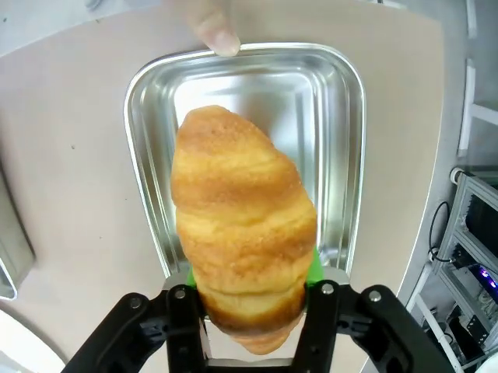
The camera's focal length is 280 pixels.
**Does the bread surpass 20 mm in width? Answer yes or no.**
yes

